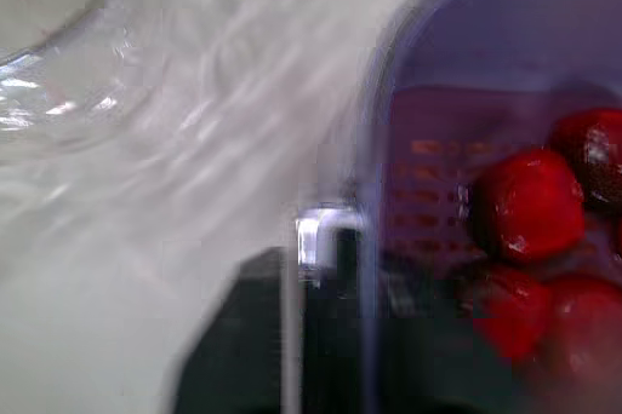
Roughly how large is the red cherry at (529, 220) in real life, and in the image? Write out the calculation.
True size ≈ 2.9 cm
Edges: (505, 160), (544, 258)
Apparent size = √((544 - 505)² + (258 - 160)²) = 105 px
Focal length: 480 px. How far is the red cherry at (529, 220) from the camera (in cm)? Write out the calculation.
Distance = focal length · true size / apparent size = 480 · 2.9 / 105 = 13.3 cm
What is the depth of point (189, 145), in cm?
16.5
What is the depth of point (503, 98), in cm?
13.8
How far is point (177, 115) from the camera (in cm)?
16.4
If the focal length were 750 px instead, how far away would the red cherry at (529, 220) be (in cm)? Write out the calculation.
Distance = focal length · true size / apparent size = 750 · 2.9 / 105 = 20.7 cm
